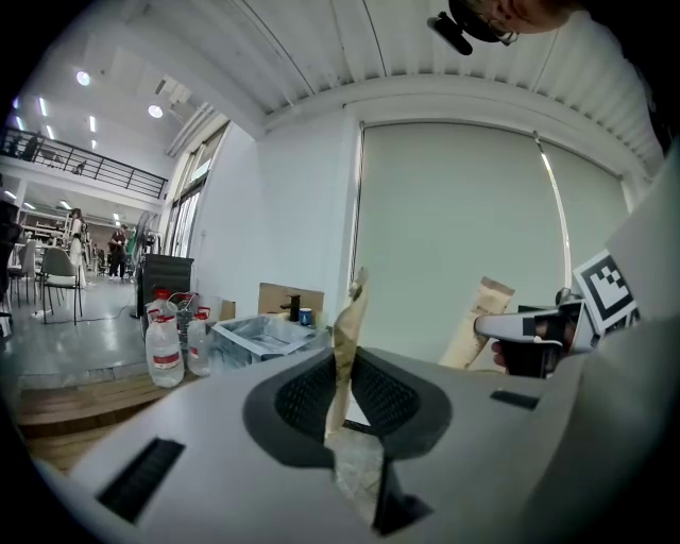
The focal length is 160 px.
> which is deeper the spot at pixel (248, 303) or the spot at pixel (205, 225)
spot at pixel (205, 225)
> which is deeper the spot at pixel (393, 139) or the spot at pixel (218, 270)
spot at pixel (218, 270)
> which is deeper the spot at pixel (203, 187) or the spot at pixel (342, 166)
spot at pixel (203, 187)
> Quick one: depth of the spot at pixel (445, 152), in cm? Number only.
98
> Measure the straight-line distance from the spot at pixel (342, 166) to the spot at pixel (205, 225). Report lengths in cm. Number only.
206
